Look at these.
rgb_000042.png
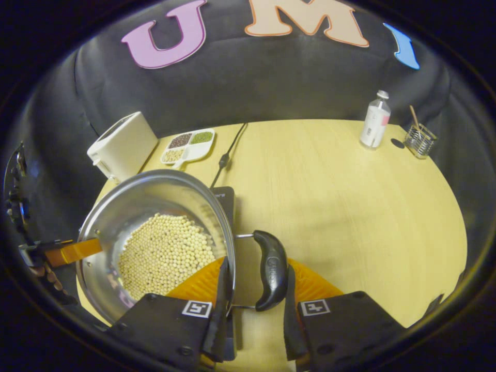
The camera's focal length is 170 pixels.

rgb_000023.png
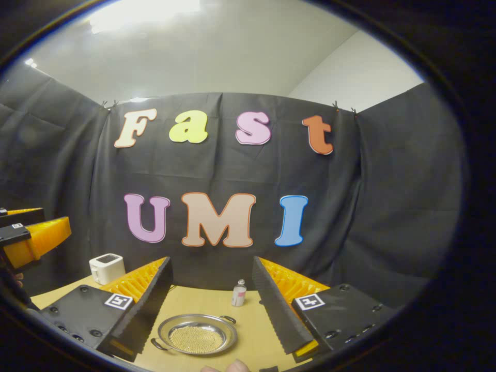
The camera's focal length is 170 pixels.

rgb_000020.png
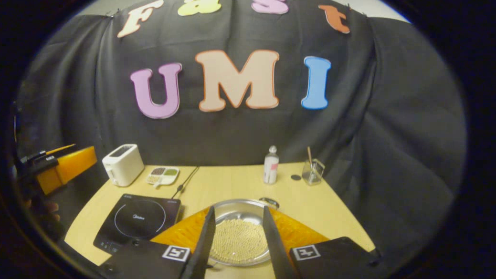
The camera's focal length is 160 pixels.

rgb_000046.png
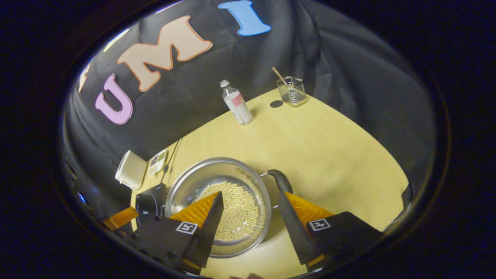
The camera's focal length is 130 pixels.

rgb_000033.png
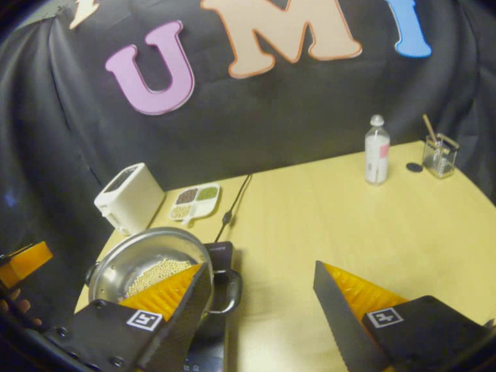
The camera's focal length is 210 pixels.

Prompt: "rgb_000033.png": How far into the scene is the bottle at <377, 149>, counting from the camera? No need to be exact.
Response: 41 centimeters, roughly.

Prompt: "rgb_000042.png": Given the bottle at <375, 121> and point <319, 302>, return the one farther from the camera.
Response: Looks like the bottle at <375, 121>.

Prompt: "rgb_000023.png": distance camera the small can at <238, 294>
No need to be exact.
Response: The depth is 61 centimeters.

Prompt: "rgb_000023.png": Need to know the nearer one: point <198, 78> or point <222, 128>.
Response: Closer: point <222, 128>

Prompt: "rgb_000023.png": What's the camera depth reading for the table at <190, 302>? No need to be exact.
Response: I'd say 61 centimeters.

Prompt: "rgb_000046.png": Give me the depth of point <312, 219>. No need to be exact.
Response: Roughly 7 centimeters from the viewpoint.

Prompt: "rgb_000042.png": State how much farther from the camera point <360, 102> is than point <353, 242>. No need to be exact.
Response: Roughly 17 centimeters.

